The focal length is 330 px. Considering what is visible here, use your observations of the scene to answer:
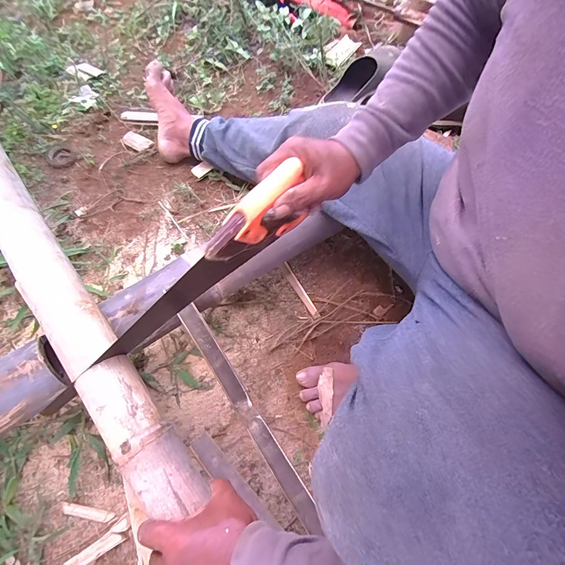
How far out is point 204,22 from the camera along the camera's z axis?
929mm

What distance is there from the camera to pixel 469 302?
0.955 ft

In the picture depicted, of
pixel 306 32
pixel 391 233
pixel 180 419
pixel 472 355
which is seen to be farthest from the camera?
pixel 306 32

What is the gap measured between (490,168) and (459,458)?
0.643 feet

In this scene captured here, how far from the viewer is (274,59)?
901mm

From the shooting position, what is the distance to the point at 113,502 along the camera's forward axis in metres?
0.518

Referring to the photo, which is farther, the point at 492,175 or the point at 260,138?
the point at 260,138

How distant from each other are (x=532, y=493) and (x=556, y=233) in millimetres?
127

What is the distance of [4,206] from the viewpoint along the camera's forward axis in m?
0.493

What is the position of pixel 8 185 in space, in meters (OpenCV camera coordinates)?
(-0.433, -0.154, 0.518)

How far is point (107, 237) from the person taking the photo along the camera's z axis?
2.335ft

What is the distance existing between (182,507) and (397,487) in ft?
0.956

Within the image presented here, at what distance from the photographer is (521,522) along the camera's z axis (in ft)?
0.455

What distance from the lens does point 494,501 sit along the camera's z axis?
0.140 metres

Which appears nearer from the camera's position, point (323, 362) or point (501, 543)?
point (501, 543)

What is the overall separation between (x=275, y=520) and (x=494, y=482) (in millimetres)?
449

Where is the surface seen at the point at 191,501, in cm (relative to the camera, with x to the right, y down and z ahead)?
(-9.9, 23.7, 35.4)

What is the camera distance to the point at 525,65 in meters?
0.199

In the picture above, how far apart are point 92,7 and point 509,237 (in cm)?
138.3

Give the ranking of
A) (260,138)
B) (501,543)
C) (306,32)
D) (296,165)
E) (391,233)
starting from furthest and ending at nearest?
(306,32) → (260,138) → (391,233) → (296,165) → (501,543)

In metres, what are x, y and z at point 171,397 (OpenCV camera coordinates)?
(-0.195, 0.203, 0.575)

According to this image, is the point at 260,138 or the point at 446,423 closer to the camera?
the point at 446,423

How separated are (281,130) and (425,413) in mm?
571
